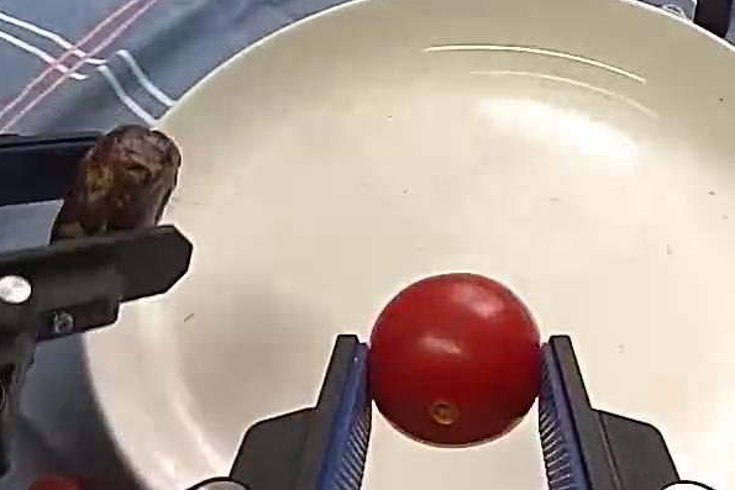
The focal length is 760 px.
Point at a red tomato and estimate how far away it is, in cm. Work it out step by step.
Pixel: (453, 348)
Opposite edges: (368, 359), (539, 359)
Span in the image = 539 - 368 = 171 px
Physical span ≈ 2.7 cm
Distance = focal length * physical span / span in the image = 760 * 2.7 / 171 = 12.0 cm
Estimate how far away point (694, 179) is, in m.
0.271
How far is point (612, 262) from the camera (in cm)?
25.2
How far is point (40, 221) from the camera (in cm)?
29.1
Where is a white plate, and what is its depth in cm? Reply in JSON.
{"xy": [577, 147], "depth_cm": 29.0}
